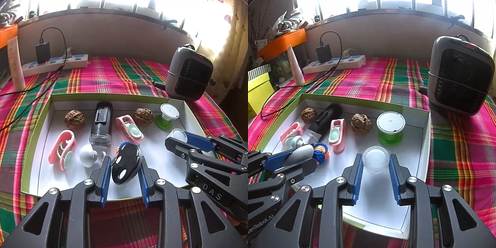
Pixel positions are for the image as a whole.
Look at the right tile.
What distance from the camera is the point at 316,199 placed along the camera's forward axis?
0.200 ft

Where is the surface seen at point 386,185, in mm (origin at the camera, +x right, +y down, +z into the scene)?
(16, 69, 118)

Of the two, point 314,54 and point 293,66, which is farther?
point 314,54

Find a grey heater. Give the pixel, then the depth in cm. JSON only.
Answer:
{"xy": [460, 76], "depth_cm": 13.1}

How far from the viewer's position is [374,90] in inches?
9.53

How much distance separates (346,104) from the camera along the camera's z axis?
18.6 centimetres

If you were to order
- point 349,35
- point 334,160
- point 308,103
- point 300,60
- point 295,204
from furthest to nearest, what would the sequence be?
point 300,60 → point 349,35 → point 308,103 → point 334,160 → point 295,204

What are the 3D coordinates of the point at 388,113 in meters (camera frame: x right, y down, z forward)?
(0.021, -0.013, 0.145)

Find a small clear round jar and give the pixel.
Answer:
(375,161)

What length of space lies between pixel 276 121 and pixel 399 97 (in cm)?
23.8

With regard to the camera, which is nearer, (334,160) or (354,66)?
(334,160)

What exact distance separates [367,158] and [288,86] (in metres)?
0.409

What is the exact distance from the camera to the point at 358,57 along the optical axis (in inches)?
14.11

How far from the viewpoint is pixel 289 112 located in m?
0.187

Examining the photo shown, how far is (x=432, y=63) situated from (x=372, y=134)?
0.487 ft

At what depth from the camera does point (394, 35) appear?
1.204 feet

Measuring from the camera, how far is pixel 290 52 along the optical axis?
0.784ft

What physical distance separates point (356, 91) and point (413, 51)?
0.337 metres

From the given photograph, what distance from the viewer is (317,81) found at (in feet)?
1.053
